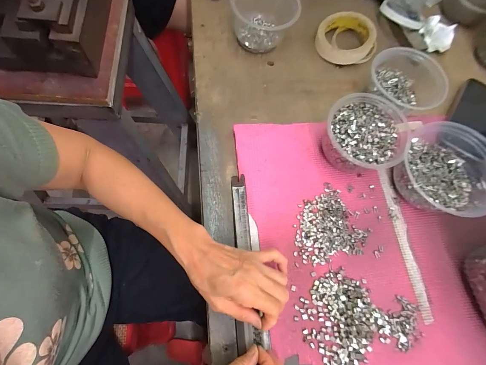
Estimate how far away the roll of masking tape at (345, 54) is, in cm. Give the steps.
Endpoints: (315, 39), (376, 39)
Real size ≈ 11.3 cm
Size in the image = 376 − 315 = 61 px
Focal length ≈ 250 px
Depth = focal length × real size ÷ size in the image = 250 × 11.3 ÷ 61 = 46.3 cm
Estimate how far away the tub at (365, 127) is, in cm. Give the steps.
Endpoints: (323, 133), (410, 133)
Real size ≈ 13.2 cm
Size in the image = 410 − 323 = 87 px
Depth = focal length × real size ÷ size in the image = 250 × 13.2 ÷ 87 = 37.9 cm
